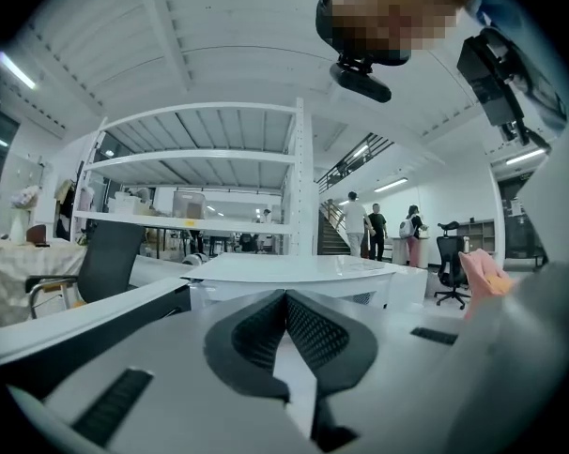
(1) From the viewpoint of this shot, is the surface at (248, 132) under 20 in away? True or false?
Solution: false
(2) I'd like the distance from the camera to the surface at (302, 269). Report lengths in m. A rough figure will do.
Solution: 0.26
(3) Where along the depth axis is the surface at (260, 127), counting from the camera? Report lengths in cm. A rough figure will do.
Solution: 101
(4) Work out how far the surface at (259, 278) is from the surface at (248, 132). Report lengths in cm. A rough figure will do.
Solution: 129
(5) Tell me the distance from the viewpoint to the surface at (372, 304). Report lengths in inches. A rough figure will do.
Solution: 9
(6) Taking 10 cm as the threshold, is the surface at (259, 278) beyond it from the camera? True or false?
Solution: true
